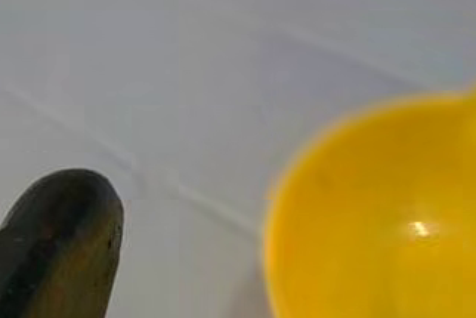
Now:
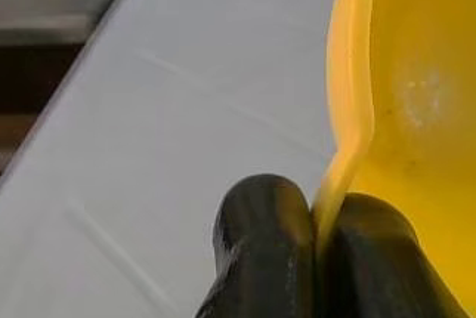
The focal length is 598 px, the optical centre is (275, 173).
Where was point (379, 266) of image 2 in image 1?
on the gripper
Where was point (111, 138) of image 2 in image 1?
out of view
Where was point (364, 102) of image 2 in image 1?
moved
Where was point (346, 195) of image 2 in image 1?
on the gripper
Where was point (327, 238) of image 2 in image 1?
on the gripper
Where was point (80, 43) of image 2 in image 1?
out of view
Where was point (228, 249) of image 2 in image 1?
on the gripper
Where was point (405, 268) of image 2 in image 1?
on the gripper
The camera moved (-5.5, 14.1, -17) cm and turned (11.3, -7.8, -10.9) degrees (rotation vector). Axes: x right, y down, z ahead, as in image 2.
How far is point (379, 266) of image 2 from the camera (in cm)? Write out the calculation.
Match in image 1: it moves with the camera, so can't triangulate
Depth: about 7.2 cm
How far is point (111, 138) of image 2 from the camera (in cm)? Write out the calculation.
Match in image 1: out of view, so can't triangulate
Depth: about 31.8 cm
